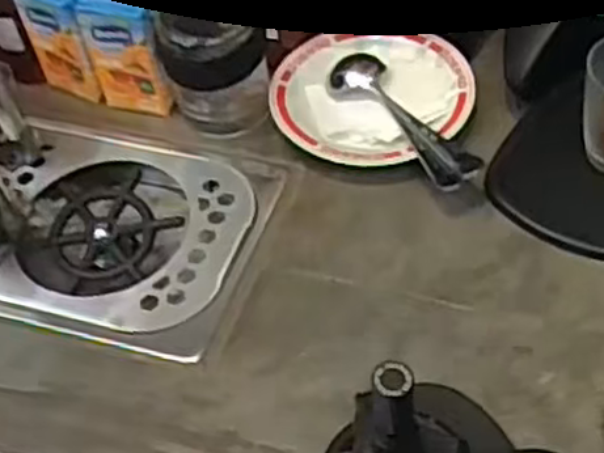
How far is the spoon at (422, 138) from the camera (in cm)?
61.7
